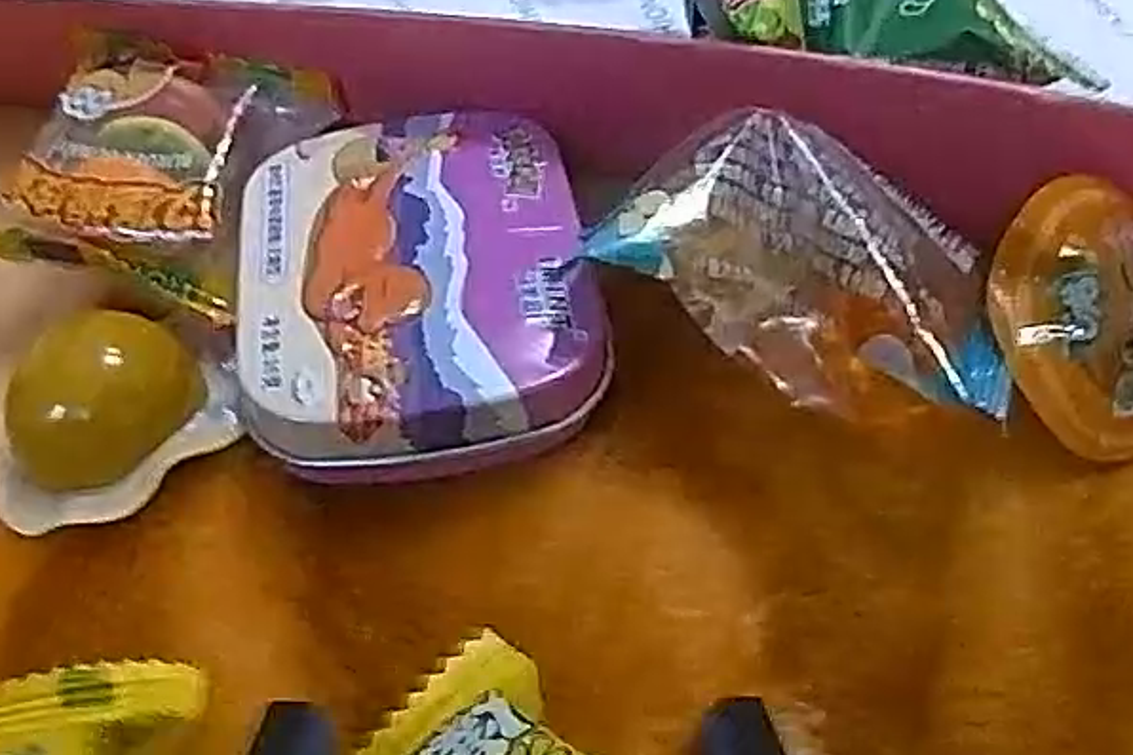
### Putting the orange jelly cup at (x=1111, y=316) into the spot the green jelly ball at (x=99, y=392) currently occupies means moving it which way in the image, right or left?
left

### Measuring sideways from the orange jelly cup at (x=1111, y=316), which edge of the frame, left or right, could a ruler reach in the shortest distance?
right

